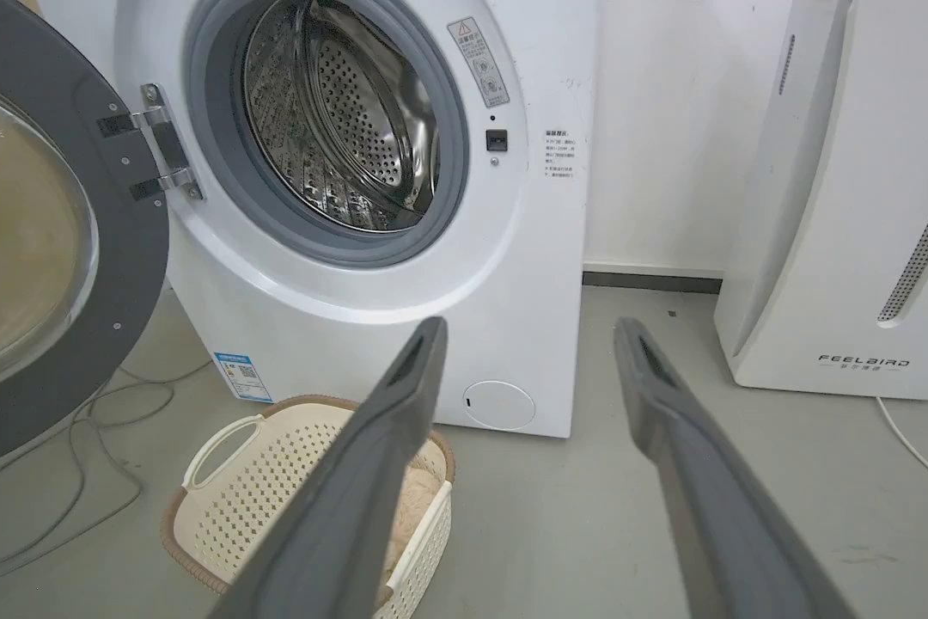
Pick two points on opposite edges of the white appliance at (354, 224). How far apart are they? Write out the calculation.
True size ≈ 53.9 cm
Opposite edges: (70, 224), (583, 224)
Apparent size = 583 − 70 = 513 px
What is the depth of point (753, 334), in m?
0.72
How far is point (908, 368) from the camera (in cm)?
68.6
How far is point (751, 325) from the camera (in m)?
0.74
